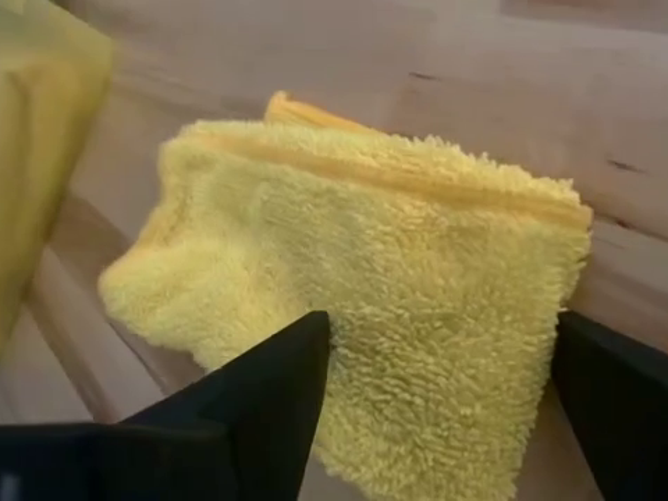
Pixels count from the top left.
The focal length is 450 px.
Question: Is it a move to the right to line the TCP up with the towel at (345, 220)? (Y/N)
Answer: N.

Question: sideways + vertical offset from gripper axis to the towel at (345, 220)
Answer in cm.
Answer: left by 2.4 and up by 2.3

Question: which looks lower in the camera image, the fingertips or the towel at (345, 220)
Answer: The fingertips.

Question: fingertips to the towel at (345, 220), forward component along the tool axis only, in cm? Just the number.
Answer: 1.2

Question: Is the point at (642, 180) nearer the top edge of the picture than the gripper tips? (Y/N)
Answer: Y.

